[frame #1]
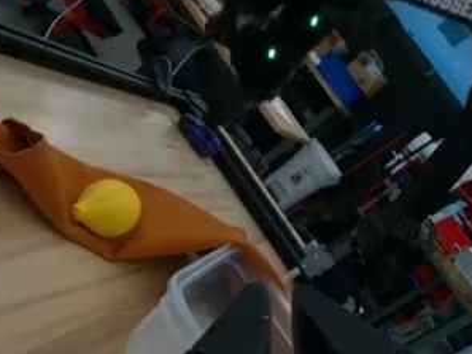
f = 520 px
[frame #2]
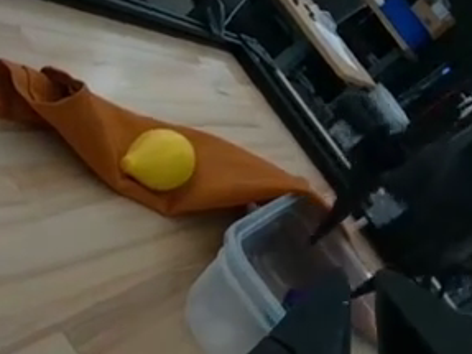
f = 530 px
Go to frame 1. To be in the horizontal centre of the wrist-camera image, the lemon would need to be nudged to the right.
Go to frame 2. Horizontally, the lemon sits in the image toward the left.
